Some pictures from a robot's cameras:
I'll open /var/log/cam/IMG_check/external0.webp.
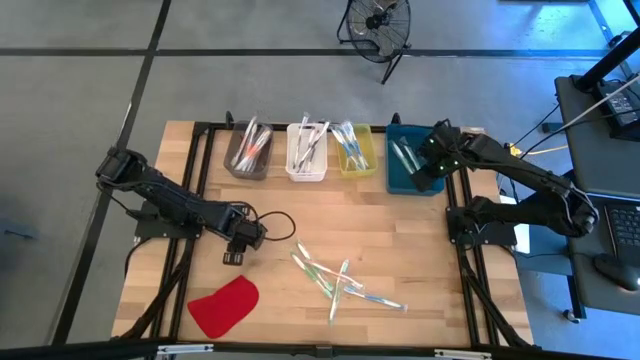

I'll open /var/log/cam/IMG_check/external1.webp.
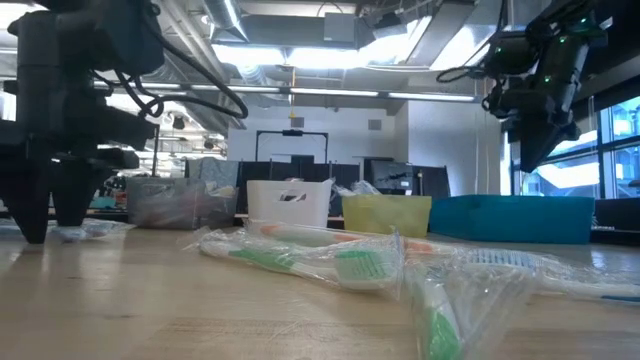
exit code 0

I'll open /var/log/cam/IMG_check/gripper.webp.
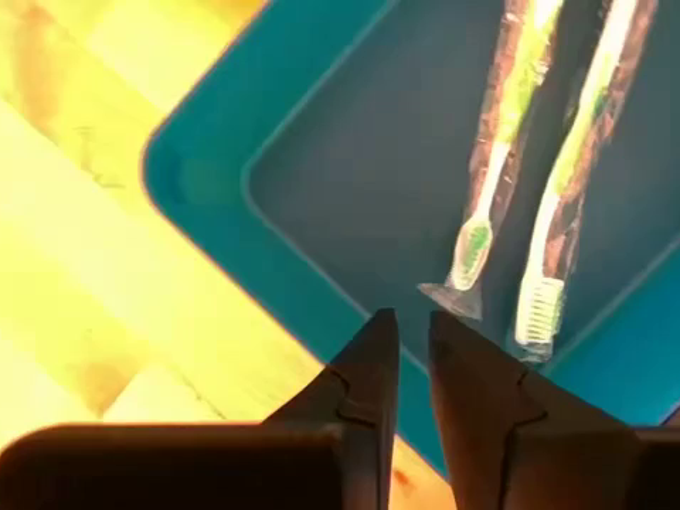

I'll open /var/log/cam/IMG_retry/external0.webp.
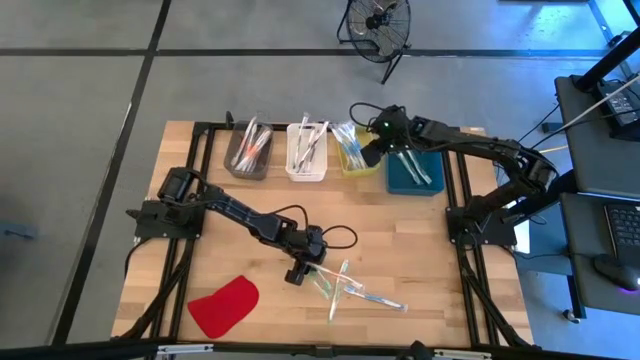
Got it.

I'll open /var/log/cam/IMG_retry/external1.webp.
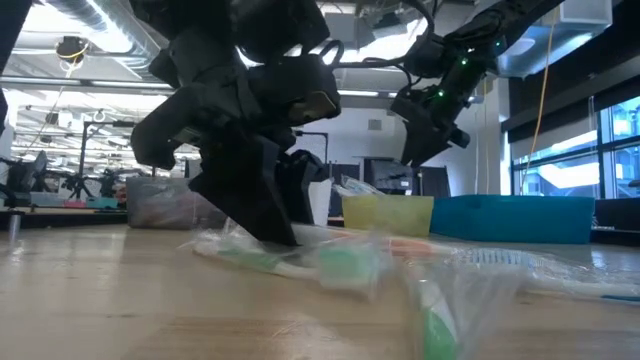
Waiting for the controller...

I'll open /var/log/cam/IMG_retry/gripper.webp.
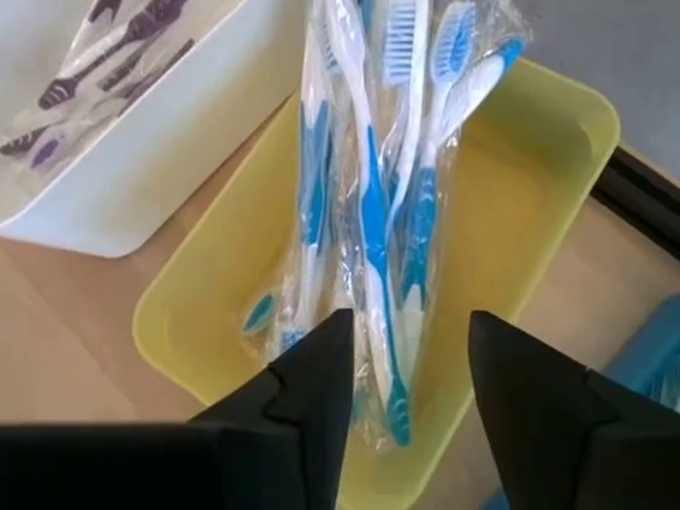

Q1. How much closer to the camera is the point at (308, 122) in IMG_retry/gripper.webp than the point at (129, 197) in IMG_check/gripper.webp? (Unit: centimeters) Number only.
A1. 3.9

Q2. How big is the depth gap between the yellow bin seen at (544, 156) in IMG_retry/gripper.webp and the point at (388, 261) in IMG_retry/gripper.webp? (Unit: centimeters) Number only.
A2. 4.8

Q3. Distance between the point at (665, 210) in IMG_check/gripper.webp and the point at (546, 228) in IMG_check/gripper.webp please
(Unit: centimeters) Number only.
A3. 5.6

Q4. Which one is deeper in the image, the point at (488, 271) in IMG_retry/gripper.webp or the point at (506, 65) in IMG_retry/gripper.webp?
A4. point at (488, 271) in IMG_retry/gripper.webp

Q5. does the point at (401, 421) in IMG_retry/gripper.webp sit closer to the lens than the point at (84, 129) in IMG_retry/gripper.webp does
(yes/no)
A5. yes

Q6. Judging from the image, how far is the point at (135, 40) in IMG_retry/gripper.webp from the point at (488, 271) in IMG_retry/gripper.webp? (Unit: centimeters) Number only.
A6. 21.0

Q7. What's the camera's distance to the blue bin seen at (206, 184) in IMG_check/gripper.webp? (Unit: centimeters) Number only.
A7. 19.5

